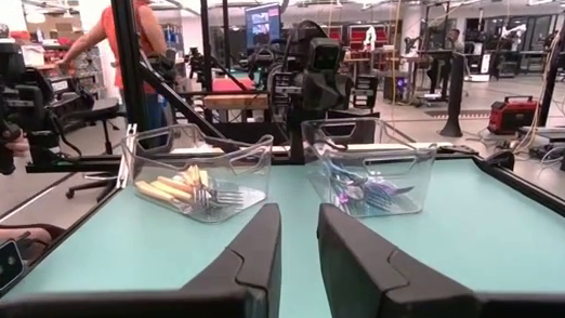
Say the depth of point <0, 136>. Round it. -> 71 centimetres
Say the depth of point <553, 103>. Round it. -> 397 centimetres
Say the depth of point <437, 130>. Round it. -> 425 centimetres
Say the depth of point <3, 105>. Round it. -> 70 centimetres
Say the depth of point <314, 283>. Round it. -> 39 centimetres
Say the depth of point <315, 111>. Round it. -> 74 centimetres
